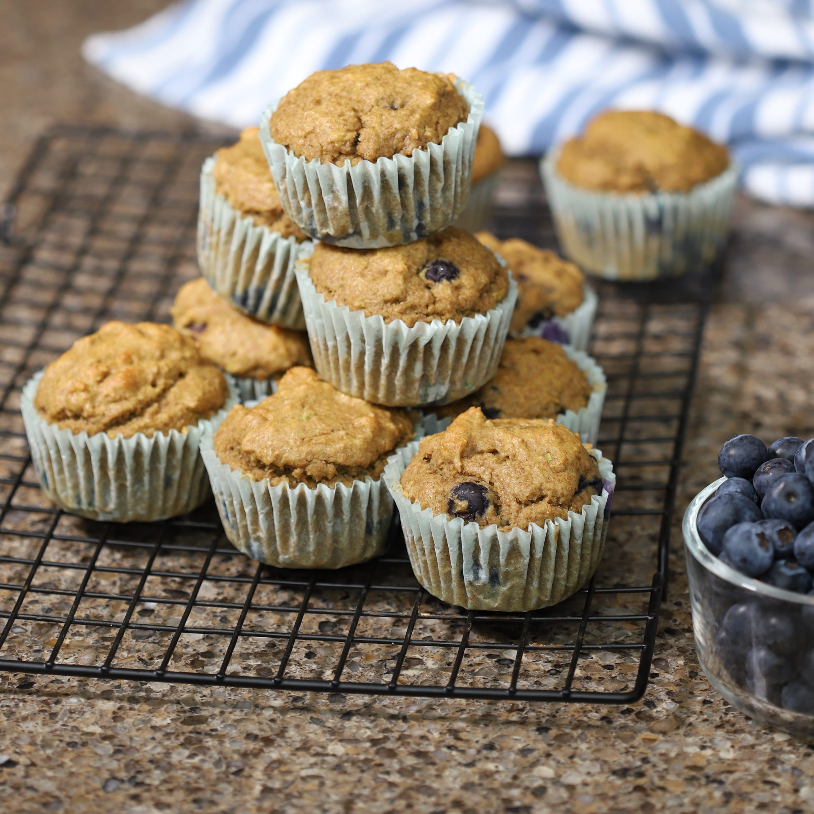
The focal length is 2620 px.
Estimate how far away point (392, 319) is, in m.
0.87
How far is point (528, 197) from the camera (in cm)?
116.3
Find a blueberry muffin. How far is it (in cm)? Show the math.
Location: (405, 316)
Endpoints: (305, 319), (511, 313)
Span in pixels = sqrt((511 - 305)**2 + (319 - 313)**2) = 206 px
Physical span ~ 6.9 cm
Depth = focal length * physical span / span in pixels = 2620 * 6.9 / 206 = 87.8 cm
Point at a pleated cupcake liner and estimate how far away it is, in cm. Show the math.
Location: (502, 551)
Endpoints: (405, 542), (599, 554)
Span in pixels = sqrt((599 - 405)**2 + (554 - 542)**2) = 194 px
Physical span ~ 6.3 cm
Depth = focal length * physical span / span in pixels = 2620 * 6.3 / 194 = 85.1 cm
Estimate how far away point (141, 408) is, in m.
0.90
